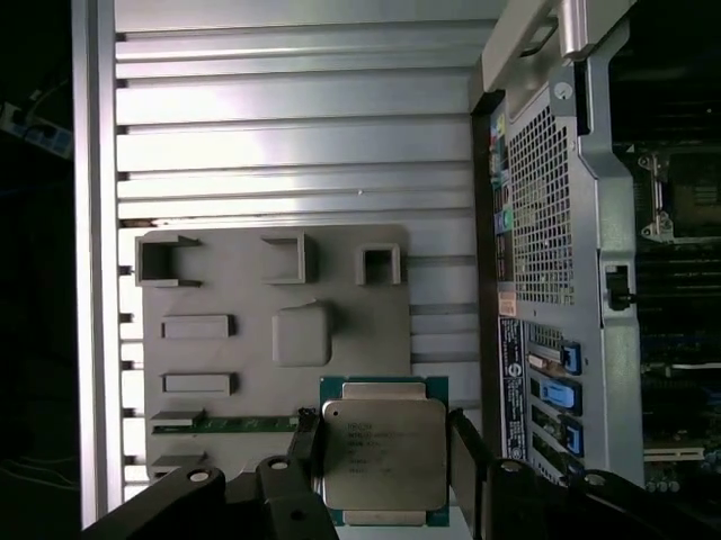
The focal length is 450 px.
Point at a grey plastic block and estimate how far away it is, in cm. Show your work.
Position in the image: (178, 326)
Endpoints: (161, 327), (233, 327)
Size in pixels = 233 - 161 = 72 px
True size ≈ 5.8 cm
Distance = focal length * true size / size in pixels = 450 * 5.8 / 72 = 36.2 cm
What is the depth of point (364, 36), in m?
0.371
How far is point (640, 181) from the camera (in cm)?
34.4
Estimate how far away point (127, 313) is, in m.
0.373
